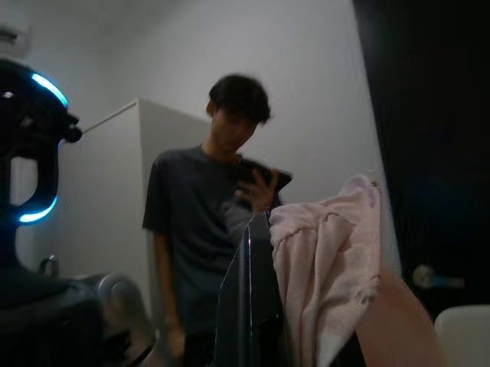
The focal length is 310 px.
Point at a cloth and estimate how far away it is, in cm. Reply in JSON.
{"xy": [325, 241], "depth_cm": 7.9}
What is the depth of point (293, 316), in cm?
6.7
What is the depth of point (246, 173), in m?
0.941
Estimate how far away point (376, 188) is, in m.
0.095
